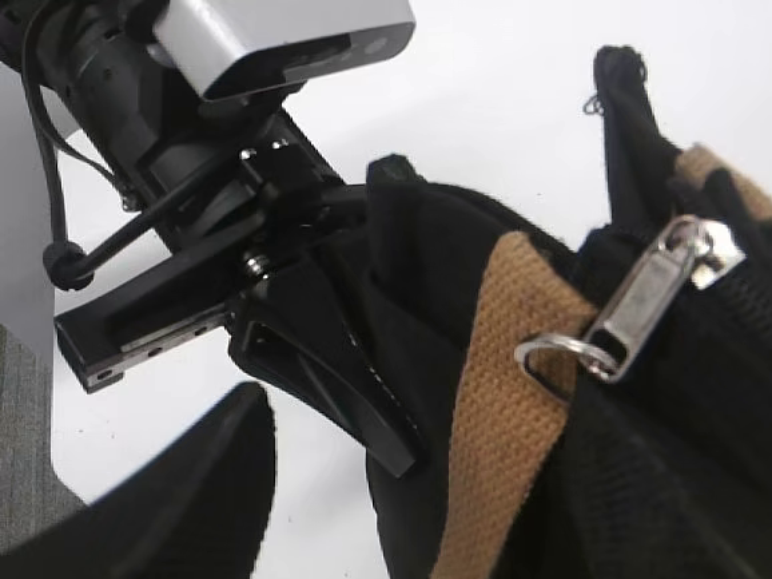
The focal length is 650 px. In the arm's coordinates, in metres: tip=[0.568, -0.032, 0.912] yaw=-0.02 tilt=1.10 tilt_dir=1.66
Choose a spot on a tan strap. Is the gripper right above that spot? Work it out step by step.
Tan strap: at (502, 400)
Spot straight below the gripper: (469, 530)
Offset right in the image ≈ 0.014 m
Offset up in the image ≈ 0.020 m
Image right, in the arm's axes = (cos(yaw), sin(yaw)) = (cos(-0.02), sin(-0.02)) = (1.000, -0.020)
Image up, in the arm's axes = (-sin(yaw), cos(yaw)) = (0.020, 1.000)
Move = offset right × image right + offset up × image up = 0.014 × (1.000, -0.020) + 0.020 × (0.020, 1.000) = (0.014, 0.020) m
Target = tip + move = (0.568, -0.032) + (0.014, 0.020) = (0.582, -0.012) m
Distance to move = √(0.014² + 0.020²) = 0.024 m
Lined up (within 0.02 m)? 0.024 ≥ 0.02, so no
